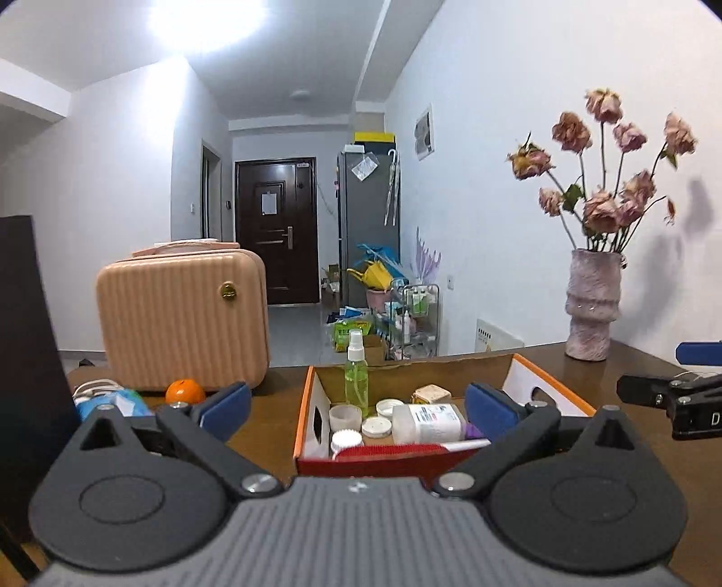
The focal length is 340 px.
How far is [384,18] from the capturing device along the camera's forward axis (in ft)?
5.724

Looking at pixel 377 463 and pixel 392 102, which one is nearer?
pixel 377 463

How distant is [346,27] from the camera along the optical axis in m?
2.065

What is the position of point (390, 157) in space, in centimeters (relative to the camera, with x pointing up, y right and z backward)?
(135.0, 28.6, -295.6)

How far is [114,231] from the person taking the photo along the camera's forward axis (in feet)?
7.411

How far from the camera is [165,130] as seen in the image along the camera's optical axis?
219.0 centimetres

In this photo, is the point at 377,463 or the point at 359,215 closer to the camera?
the point at 377,463

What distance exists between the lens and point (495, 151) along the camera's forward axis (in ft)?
4.344

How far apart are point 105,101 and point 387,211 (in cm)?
296.7

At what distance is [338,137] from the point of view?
14.569 ft

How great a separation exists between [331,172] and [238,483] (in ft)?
15.991

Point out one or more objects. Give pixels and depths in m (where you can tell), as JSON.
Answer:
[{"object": "white pill bottle", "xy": [427, 422], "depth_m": 0.367}, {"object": "pink ridged case", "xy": [181, 316], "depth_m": 0.479}, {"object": "red-and-white tube", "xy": [406, 449]}, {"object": "green spray bottle", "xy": [357, 377], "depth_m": 0.451}, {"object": "orange-rimmed cardboard box", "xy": [551, 393], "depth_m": 0.389}, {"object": "orange", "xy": [183, 391], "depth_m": 0.435}]

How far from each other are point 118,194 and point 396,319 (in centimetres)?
252.0

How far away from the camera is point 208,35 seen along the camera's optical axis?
189.1cm

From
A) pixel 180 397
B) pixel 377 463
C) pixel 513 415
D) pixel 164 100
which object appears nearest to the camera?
pixel 513 415

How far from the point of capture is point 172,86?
6.938 ft

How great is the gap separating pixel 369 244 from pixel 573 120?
8.200 ft

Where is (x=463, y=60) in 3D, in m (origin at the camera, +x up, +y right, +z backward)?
(1.325, 0.569, -1.438)
